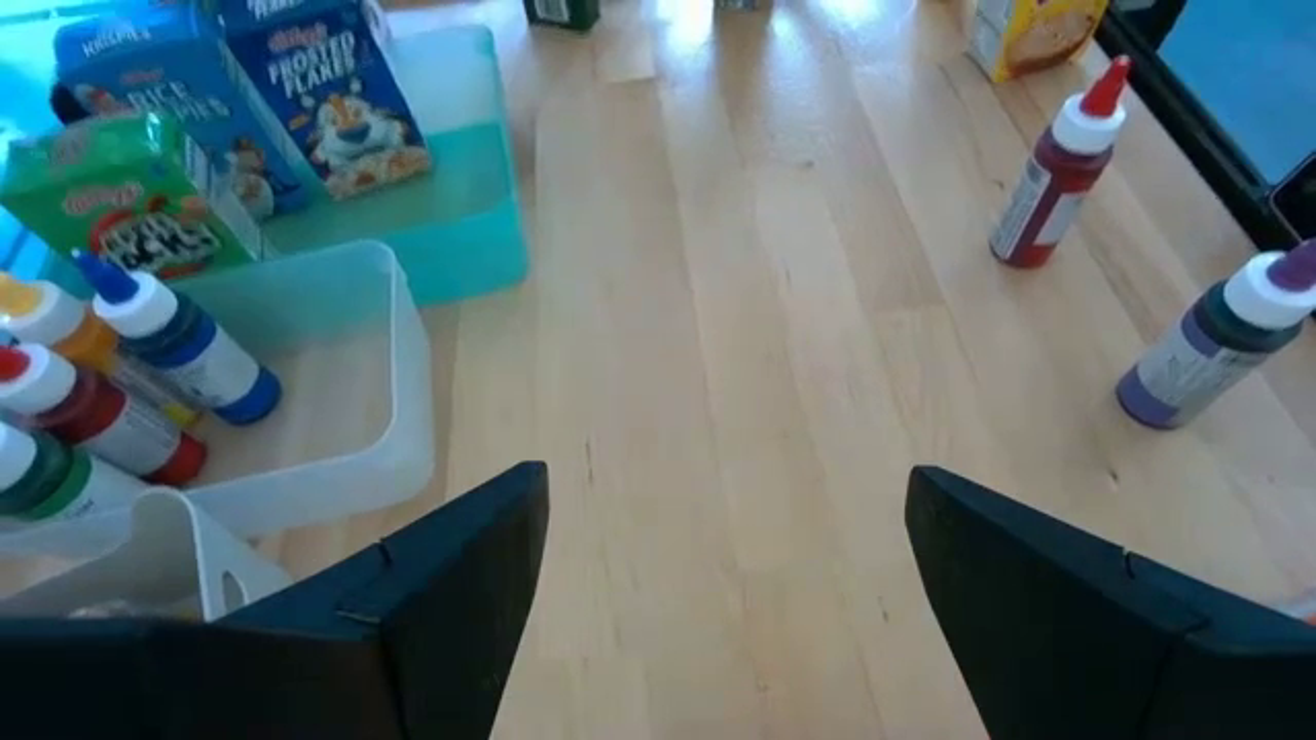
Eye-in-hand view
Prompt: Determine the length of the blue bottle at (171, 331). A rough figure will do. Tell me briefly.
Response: Best guess, 11 cm.

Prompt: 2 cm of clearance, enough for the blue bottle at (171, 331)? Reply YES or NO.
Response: NO.

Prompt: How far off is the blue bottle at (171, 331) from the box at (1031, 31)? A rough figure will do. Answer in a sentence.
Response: I'd say 54 cm.

